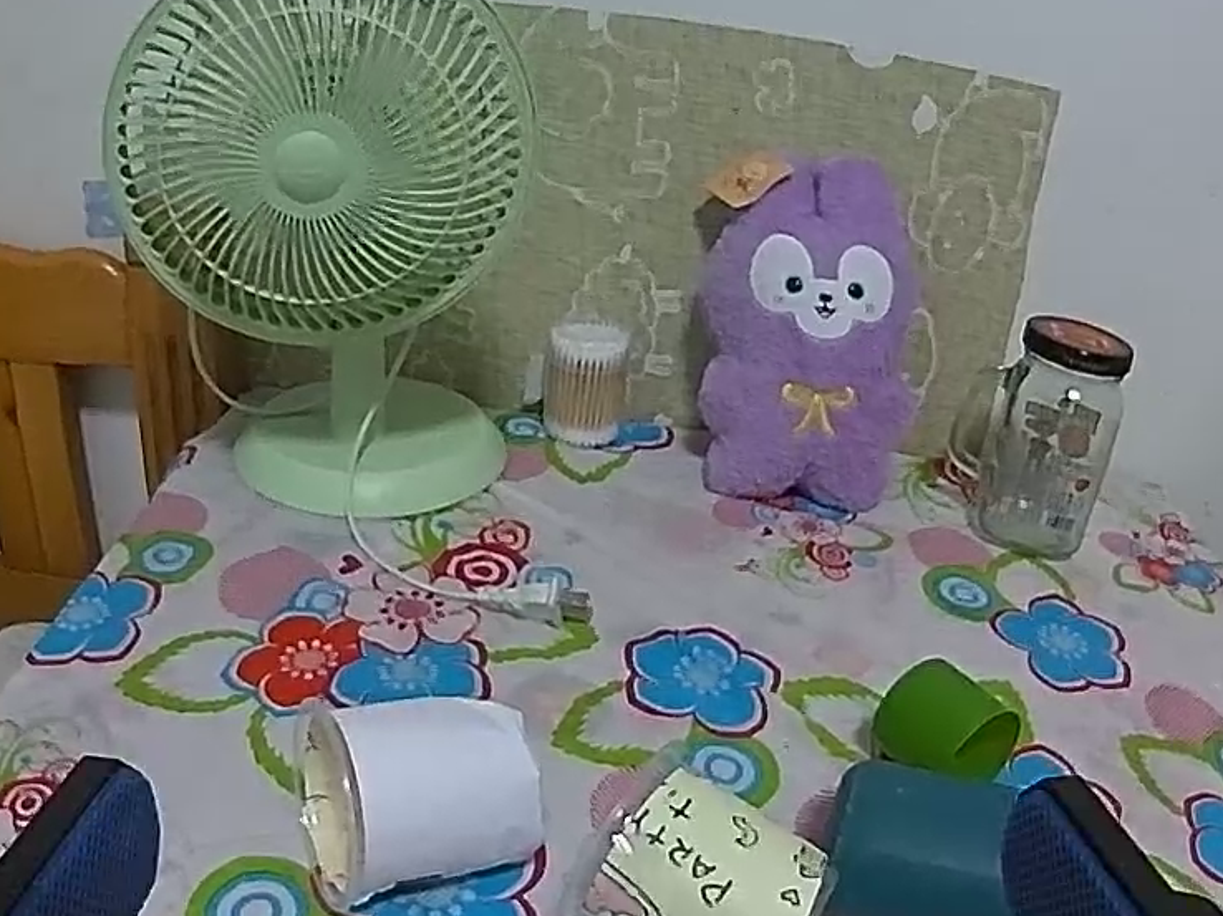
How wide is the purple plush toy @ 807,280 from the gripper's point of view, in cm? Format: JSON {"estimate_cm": 12.5}
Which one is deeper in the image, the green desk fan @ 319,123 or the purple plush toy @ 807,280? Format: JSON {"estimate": "purple plush toy"}
